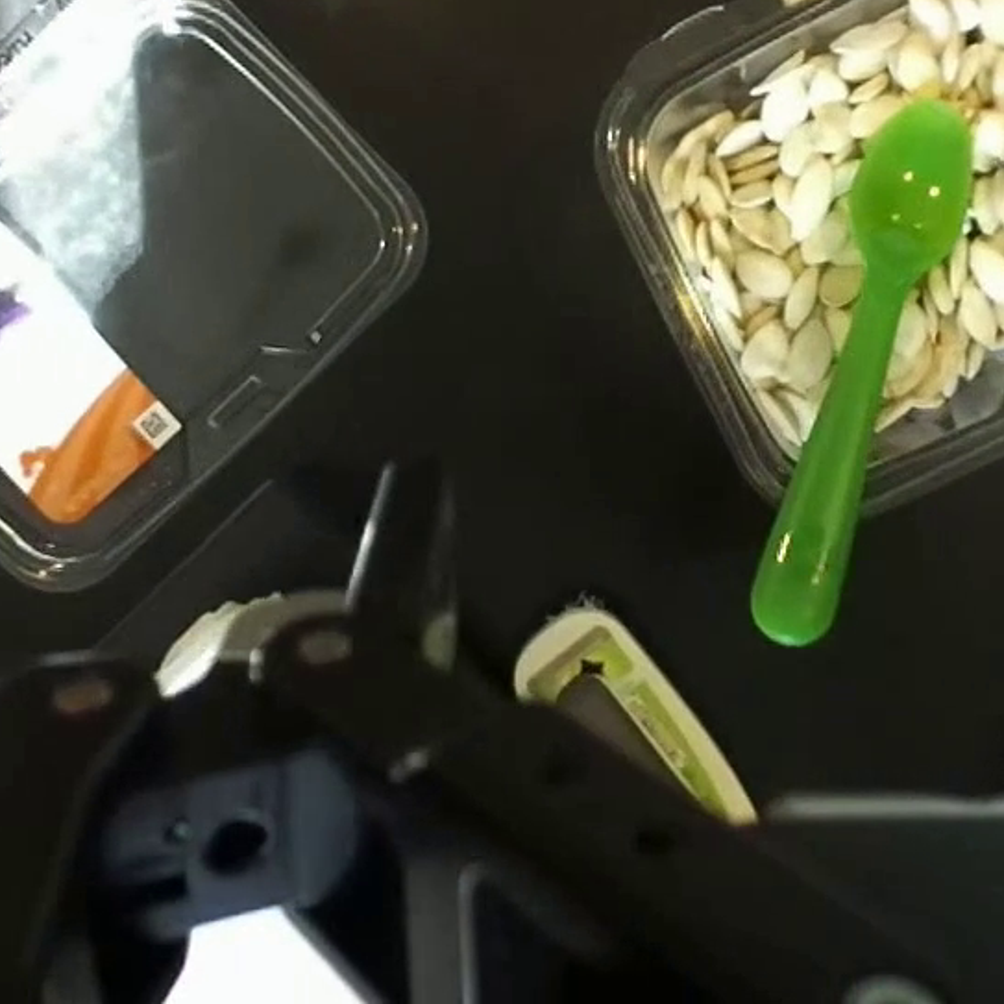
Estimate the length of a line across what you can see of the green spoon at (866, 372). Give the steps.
True size ≈ 15.7 cm
Edges: (800, 644), (933, 100)
Apparent size = √((933 − 800)² + (644 − 100)²) = 560 px
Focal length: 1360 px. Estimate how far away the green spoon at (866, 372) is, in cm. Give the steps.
Distance from the camera = focal length × true size / apparent size = 1360 × 15.7 / 560 = 38.1 cm
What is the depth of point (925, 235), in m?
0.375
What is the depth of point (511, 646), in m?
0.437
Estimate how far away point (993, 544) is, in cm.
43.7
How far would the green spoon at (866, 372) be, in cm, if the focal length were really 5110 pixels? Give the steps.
Distance from the camera = focal length × true size / apparent size = 5110 × 15.7 / 560 = 143.3 cm
